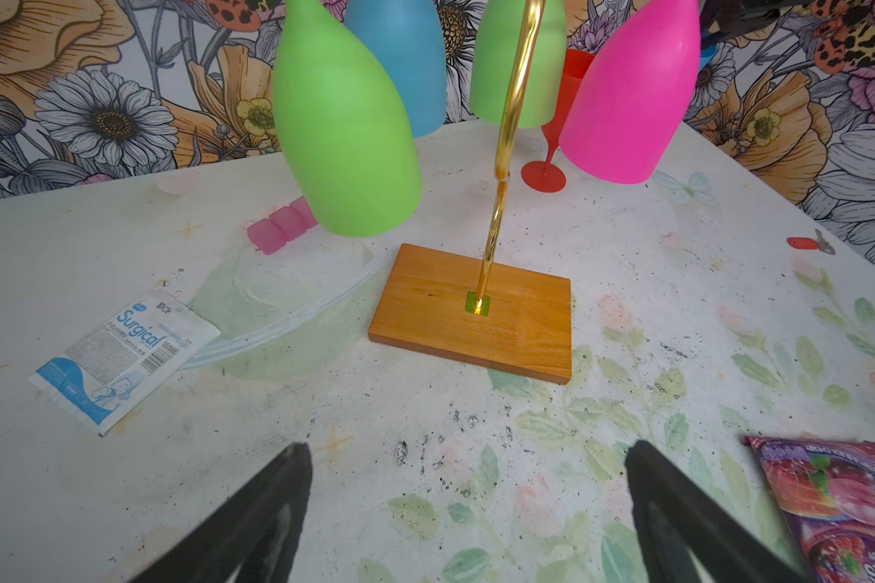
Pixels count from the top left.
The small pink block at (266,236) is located 42 cm from the end effector's fingertips.
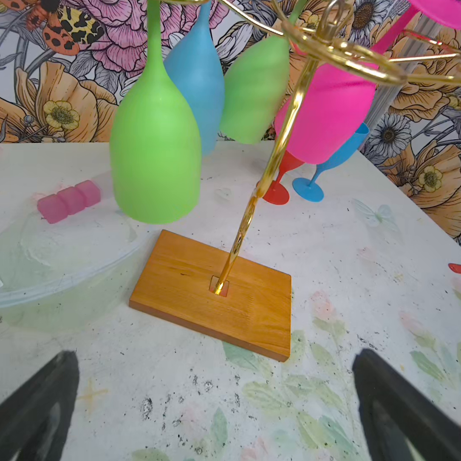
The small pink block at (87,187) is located 44 cm from the end effector's fingertips.
